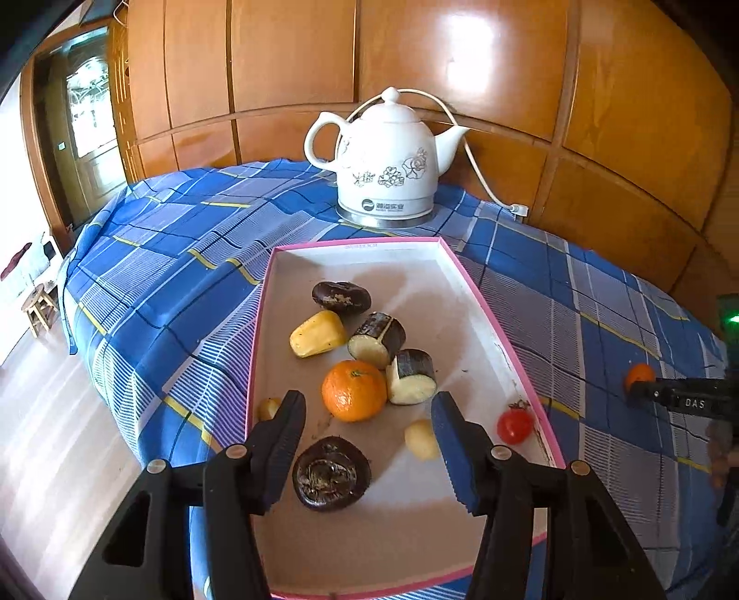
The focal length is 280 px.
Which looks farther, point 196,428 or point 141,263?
point 141,263

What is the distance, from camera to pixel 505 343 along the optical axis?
202 mm

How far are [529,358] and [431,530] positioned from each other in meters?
0.172

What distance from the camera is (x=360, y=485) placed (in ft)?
0.444

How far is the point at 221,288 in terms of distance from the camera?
0.264 meters

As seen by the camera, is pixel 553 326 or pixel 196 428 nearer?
pixel 196 428

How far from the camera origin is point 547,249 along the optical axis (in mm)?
379

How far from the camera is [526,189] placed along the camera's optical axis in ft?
1.381

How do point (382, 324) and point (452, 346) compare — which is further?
point (452, 346)

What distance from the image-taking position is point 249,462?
0.071 metres

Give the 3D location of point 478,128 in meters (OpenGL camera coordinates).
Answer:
(0.197, 0.344, -0.391)

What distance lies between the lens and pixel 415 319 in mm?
254

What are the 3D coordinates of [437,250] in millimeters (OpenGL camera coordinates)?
(79, 80, -307)

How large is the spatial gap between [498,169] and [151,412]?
598 millimetres

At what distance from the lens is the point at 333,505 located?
0.428 ft

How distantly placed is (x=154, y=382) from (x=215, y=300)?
0.104m

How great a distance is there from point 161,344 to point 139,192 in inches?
25.63
